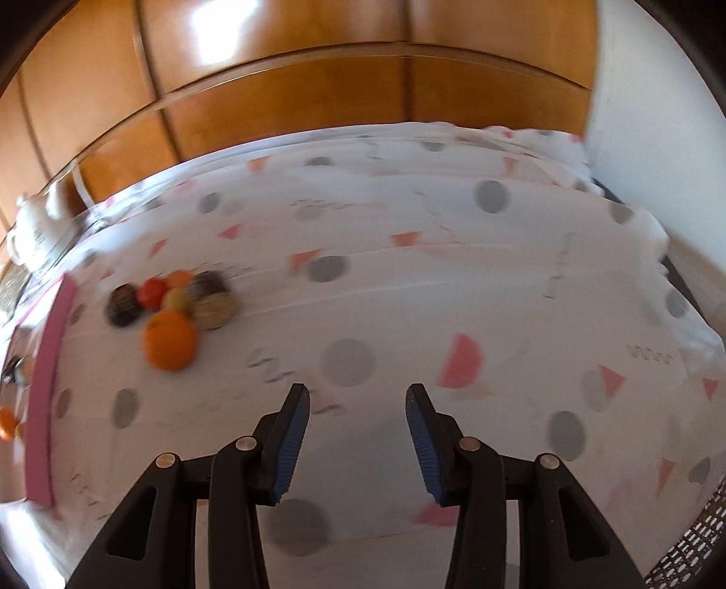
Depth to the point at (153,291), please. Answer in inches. 7.2 in
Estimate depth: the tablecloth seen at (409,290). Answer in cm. 18.5 cm
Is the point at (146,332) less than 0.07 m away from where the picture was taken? nope
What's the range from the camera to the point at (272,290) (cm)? 19.6 cm
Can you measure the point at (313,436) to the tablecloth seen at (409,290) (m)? 0.111 m
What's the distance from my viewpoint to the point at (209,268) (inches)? 8.7 in
